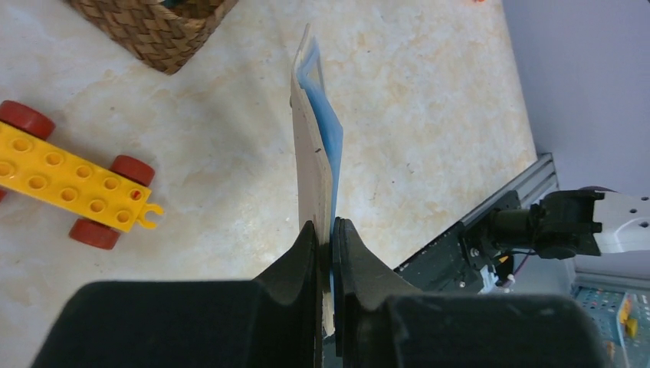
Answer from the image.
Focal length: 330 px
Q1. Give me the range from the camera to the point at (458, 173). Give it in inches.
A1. 20

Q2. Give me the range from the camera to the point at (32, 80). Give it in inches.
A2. 8

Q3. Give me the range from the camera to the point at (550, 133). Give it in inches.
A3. 28

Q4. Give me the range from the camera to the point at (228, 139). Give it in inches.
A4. 11

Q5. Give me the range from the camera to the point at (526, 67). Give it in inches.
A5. 27

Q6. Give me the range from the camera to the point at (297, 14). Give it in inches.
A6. 14

